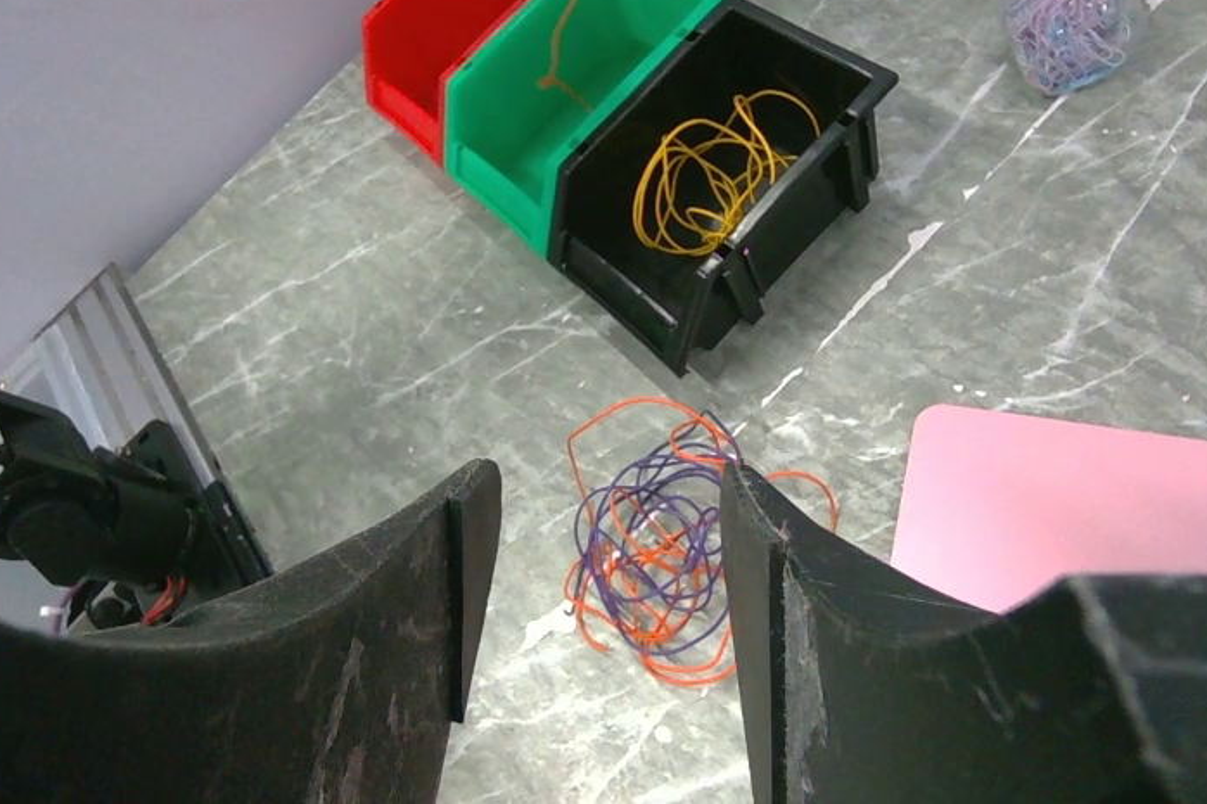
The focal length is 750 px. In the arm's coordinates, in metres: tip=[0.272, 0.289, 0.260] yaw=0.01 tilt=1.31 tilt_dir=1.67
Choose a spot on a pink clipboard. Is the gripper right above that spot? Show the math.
Pink clipboard: at (1043, 500)
Where the gripper would land: (792, 625)
Gap right in the picture ≈ 0.121 m
Gap up in the picture ≈ 0.050 m
Picture right, in the arm's axes = (cos(yaw), sin(yaw)) = (cos(0.01), sin(0.01)) = (1.000, 0.010)
Picture up, in the arm's axes = (-sin(yaw), cos(yaw)) = (-0.010, 1.000)
Move = gap right · picture right + gap up · picture up = 0.121 · (1.000, 0.010) + 0.050 · (-0.010, 1.000) = (0.120, 0.051) m
Goal = tip + move = (0.272, 0.289) + (0.120, 0.051) = (0.392, 0.340) m
Distance to move = √(0.120² + 0.051²) = 0.130 m
Lined up (within 0.02 m)? 0.130 ≥ 0.02, so no
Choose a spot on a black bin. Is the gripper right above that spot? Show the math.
Black bin: at (825, 185)
Where the gripper would land: (792, 625)
Gap right in the picture ≈ 0.043 m
Gap up in the picture ≈ 0.217 m
Picture right, in the arm's axes = (cos(yaw), sin(yaw)) = (cos(0.01), sin(0.01)) = (1.000, 0.010)
Picture up, in the arm's axes = (-sin(yaw), cos(yaw)) = (-0.010, 1.000)
Move = gap right · picture right + gap up · picture up = 0.043 · (1.000, 0.010) + 0.217 · (-0.010, 1.000) = (0.041, 0.217) m
Goal = tip + move = (0.272, 0.289) + (0.041, 0.217) = (0.313, 0.506) m
Distance to move = √(0.041² + 0.217²) = 0.221 m
Lined up (within 0.02 m)? 0.221 ≥ 0.02, so no
